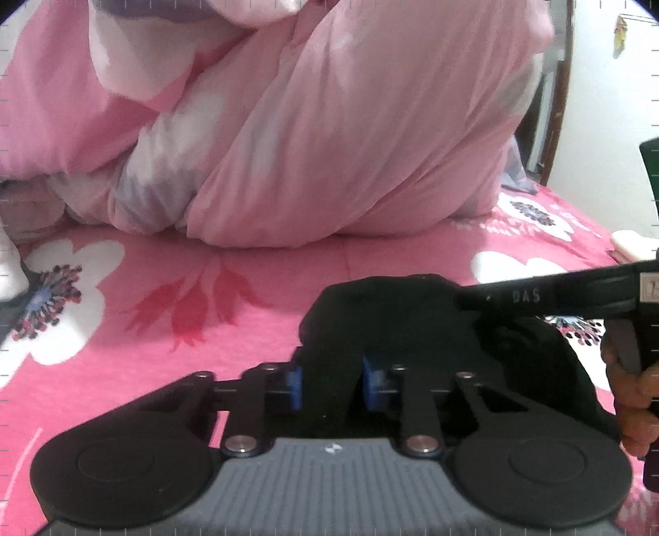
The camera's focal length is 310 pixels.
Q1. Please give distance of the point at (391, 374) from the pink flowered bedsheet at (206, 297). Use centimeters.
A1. 21

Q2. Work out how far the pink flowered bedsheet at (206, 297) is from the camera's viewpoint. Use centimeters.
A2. 26

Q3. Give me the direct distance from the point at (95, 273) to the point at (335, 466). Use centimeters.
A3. 35

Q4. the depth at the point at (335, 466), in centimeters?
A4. 5

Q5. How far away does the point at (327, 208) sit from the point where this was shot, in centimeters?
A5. 27

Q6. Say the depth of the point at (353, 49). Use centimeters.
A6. 15

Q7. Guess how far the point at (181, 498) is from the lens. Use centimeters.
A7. 4

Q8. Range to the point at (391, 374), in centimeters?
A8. 10

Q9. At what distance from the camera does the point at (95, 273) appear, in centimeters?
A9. 27

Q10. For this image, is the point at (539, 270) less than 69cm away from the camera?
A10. yes

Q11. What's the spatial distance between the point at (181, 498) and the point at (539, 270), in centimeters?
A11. 46

